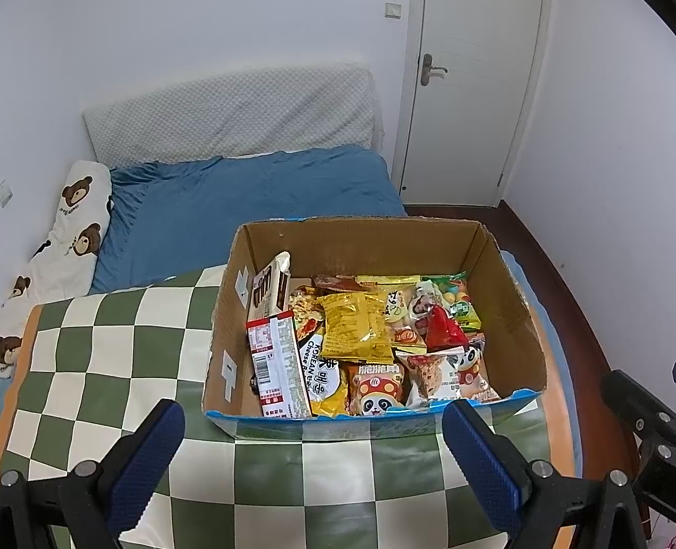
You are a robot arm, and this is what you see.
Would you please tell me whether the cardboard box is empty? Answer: No, the cardboard box has snack packets in it.
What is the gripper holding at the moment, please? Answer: Nothing at all
Along the viewing direction, how far away is the panda packet seen at (374, 382)? Use cm. Leave out the unit. Answer: 29.4
What's the 3D distance the bear-print pillow seen at (63, 248) to the yellow bag seen at (354, 325)? Use cm. Leave out the unit. Answer: 106.6
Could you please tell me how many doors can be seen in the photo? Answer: There is one door in the photo.
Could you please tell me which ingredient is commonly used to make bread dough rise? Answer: Yeast
